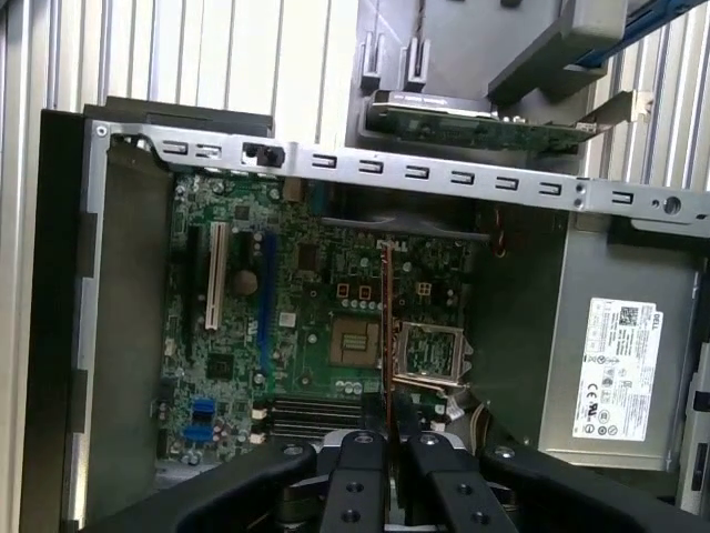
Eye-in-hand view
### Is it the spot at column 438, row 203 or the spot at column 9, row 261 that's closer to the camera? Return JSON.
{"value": "spot at column 438, row 203"}

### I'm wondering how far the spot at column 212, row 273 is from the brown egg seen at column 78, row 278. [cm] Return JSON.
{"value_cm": null}

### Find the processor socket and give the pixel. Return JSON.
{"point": [428, 349]}

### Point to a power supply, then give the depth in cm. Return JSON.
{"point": [622, 356], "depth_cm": 23.9}

